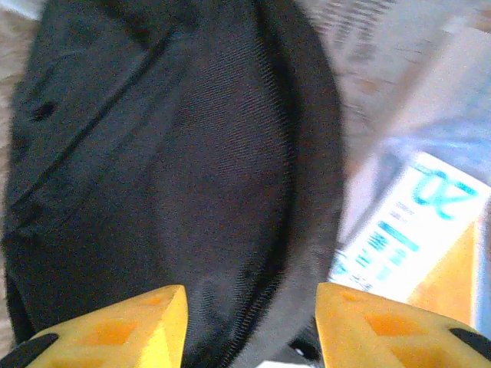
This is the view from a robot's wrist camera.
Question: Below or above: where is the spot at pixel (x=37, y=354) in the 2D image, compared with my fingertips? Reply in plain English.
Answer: The spot at pixel (x=37, y=354) appears below the fingertips in the 2D image.

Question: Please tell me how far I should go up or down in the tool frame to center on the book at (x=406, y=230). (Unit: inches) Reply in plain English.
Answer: The up/down move of the end effector in its own frame that lines it up with the book at (x=406, y=230) is 1.8in down.

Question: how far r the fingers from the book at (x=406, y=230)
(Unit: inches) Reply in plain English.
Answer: The gap from the gripper tips to the book at (x=406, y=230) is around 6.2in.

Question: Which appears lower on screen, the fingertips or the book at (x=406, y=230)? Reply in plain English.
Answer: The fingertips are lower in the picture.

